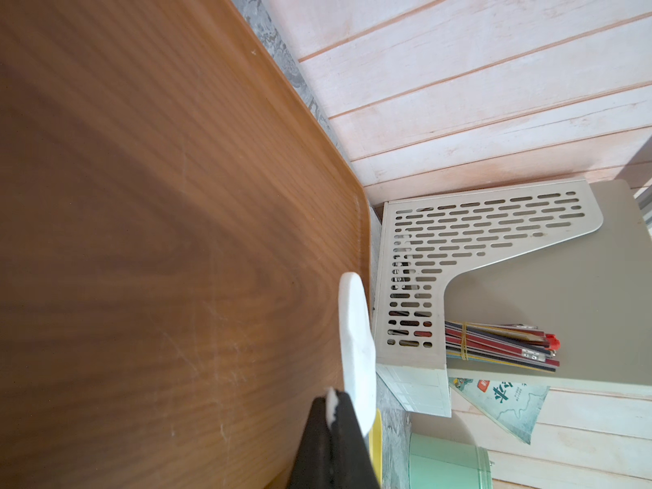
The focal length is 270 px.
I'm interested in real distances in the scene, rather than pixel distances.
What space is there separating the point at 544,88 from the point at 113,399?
1.229 feet

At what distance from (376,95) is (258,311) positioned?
0.232 meters

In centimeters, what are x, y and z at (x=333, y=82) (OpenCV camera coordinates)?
(0.8, -14.5, 26.5)

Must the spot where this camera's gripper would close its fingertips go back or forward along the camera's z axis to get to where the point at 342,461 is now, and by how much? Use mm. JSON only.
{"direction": "back", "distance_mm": 30}

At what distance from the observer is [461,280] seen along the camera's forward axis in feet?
1.202

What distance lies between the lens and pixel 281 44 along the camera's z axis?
0.191 m

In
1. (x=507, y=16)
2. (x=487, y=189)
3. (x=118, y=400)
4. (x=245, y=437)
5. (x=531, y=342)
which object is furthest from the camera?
(x=487, y=189)

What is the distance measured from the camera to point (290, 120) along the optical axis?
18.5 centimetres

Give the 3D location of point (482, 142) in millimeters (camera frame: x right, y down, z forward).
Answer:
(189, -114, 328)

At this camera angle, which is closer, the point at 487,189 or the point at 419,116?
the point at 419,116

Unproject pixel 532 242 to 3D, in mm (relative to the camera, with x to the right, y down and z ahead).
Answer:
(259, -2, 336)

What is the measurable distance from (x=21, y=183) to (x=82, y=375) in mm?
49

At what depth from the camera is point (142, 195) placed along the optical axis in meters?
0.096

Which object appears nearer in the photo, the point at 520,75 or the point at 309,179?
the point at 309,179

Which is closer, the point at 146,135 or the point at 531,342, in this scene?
the point at 146,135

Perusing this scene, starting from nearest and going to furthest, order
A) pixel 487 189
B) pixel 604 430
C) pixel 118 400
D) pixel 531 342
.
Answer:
pixel 118 400
pixel 531 342
pixel 487 189
pixel 604 430

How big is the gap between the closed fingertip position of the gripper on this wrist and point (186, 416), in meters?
0.057

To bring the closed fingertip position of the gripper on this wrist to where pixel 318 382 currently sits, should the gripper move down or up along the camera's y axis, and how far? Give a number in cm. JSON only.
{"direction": "down", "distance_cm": 4.5}

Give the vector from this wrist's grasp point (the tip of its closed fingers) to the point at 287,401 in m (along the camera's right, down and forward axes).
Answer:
(-0.025, 0.037, 0.072)

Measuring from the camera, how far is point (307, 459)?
65 mm

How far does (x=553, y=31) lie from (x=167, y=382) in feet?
1.099

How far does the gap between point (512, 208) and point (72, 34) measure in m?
0.439

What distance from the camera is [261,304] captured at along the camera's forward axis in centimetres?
14.9

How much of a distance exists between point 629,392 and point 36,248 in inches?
18.09

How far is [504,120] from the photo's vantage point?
298 millimetres

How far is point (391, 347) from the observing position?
12.99 inches

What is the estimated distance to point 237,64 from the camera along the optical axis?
143 mm
